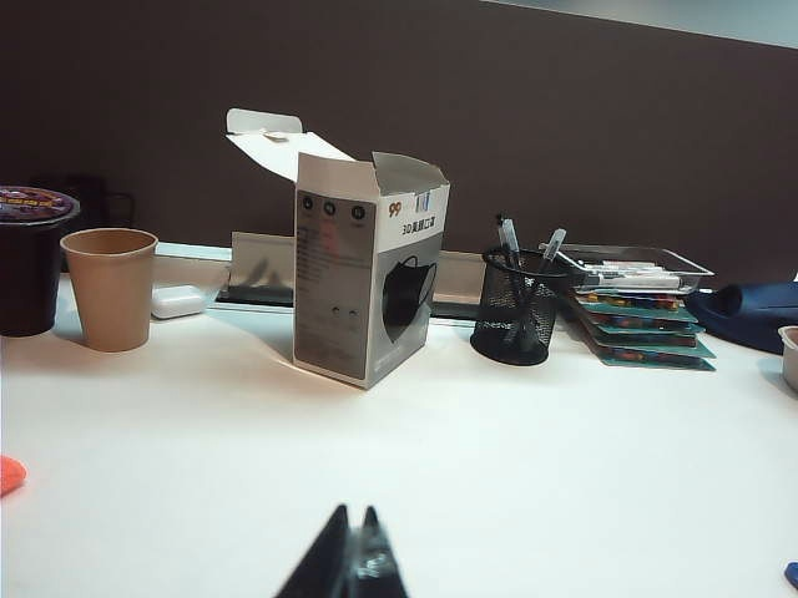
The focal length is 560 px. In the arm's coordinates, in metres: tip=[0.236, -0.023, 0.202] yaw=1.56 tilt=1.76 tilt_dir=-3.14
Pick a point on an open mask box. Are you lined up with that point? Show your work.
Open mask box: at (369, 280)
Spot straight below the gripper: below the image
Offset right in the image ~ -0.021 m
Offset up in the image ~ 0.358 m
Image right, in the arm's axes = (cos(yaw), sin(yaw)) = (cos(1.56), sin(1.56)) = (0.011, 1.000)
Image up, in the arm's axes = (-sin(yaw), cos(yaw)) = (-1.000, 0.011)
Move = offset right * image right + offset up * image up = -0.021 * (0.011, 1.000) + 0.358 * (-1.000, 0.011) = (-0.358, -0.017) m
Target = tip + move = (0.236, -0.023) + (-0.358, -0.017) = (-0.122, -0.040) m
Length of the move = sqrt((-0.358)**2 + (-0.017)**2) = 0.358 m
Lined up (within 0.02 m)? 0.358 >= 0.02, so no
